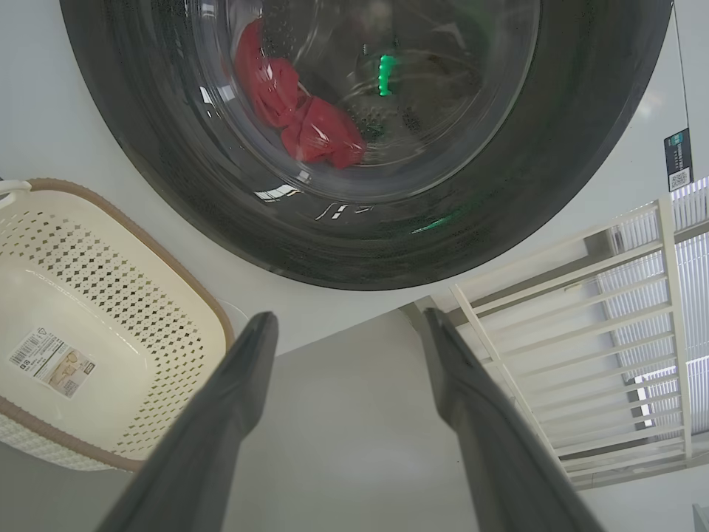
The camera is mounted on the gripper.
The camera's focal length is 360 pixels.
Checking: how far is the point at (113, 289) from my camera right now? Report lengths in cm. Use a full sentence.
In camera coordinates, the point at (113, 289) has a depth of 50.0 cm.
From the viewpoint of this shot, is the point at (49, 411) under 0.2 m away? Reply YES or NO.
NO
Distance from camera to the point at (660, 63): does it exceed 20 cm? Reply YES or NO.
YES
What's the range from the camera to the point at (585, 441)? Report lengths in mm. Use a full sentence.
From the viewpoint of this photo, the point at (585, 441) is 2401 mm away.
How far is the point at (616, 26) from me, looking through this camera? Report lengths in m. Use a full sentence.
The camera is separated from the point at (616, 26) by 0.285 m.
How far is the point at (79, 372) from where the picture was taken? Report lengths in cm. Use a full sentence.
Seen from the camera, the point at (79, 372) lies at a depth of 45.8 cm.
